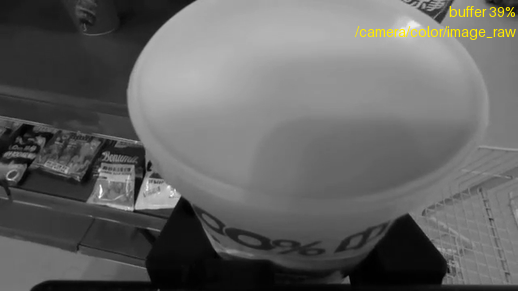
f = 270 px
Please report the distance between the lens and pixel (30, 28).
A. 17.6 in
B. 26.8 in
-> A
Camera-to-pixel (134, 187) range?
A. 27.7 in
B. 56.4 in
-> A
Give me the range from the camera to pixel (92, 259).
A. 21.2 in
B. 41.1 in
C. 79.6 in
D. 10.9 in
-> B
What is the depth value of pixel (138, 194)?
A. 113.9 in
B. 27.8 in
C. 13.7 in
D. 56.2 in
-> B
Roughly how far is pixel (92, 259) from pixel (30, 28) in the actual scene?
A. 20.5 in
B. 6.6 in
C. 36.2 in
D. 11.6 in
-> C
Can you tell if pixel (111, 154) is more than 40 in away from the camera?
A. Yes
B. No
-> B
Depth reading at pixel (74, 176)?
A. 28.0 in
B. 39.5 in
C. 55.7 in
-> A
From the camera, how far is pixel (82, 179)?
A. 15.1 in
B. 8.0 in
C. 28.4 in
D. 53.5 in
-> C
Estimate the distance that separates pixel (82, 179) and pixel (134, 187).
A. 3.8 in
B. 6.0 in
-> B
